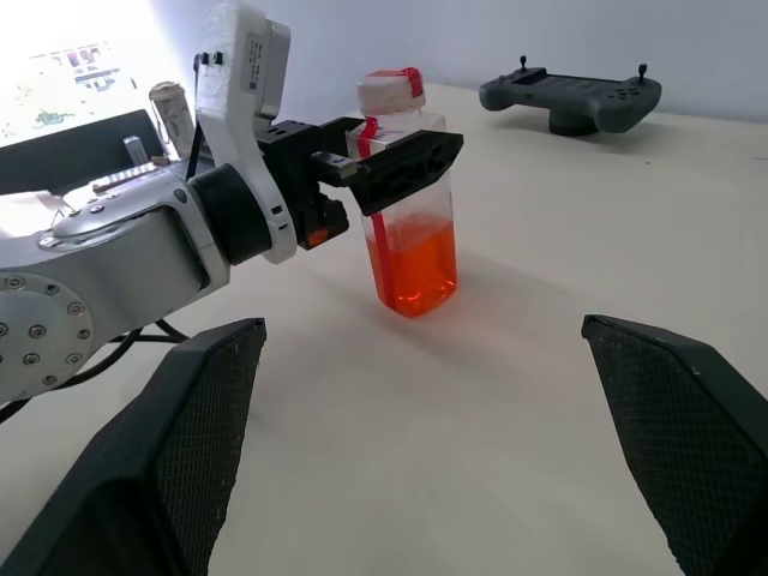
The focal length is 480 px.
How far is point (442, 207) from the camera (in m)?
0.302
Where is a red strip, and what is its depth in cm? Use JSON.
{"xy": [366, 137], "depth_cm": 25.8}
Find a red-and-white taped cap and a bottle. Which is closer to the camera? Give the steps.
Red-and-white taped cap: pixel (385, 90), depth ≈ 24.6 cm
Bottle: pixel (409, 237), depth ≈ 29.6 cm
Depths: 24.6 < 29.6
Closer to the camera: red-and-white taped cap
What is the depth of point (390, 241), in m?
0.295
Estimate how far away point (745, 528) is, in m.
0.061
